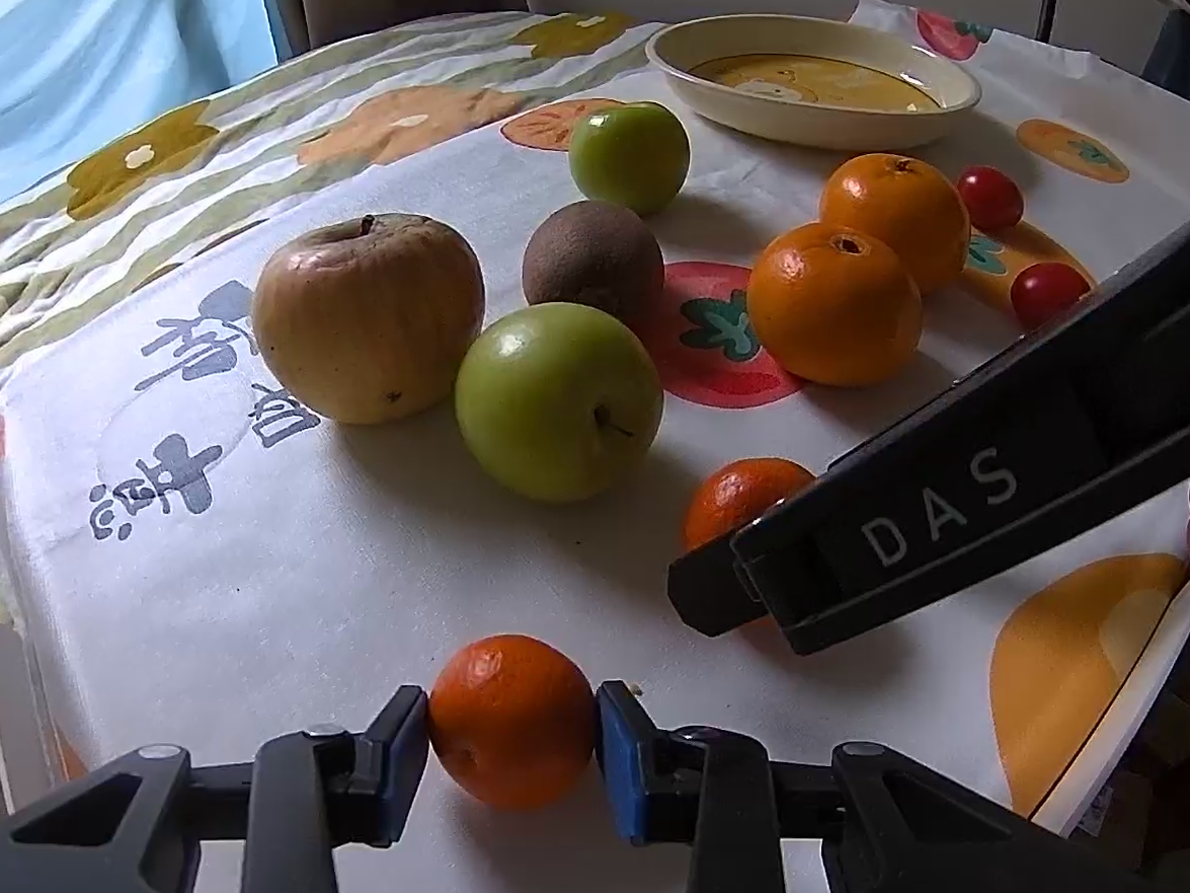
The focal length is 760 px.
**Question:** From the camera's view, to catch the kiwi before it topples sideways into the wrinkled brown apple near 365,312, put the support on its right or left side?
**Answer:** Left

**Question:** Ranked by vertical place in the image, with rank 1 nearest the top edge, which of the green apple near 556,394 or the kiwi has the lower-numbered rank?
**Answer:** The kiwi

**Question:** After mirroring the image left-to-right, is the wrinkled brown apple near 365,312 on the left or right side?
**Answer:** Right

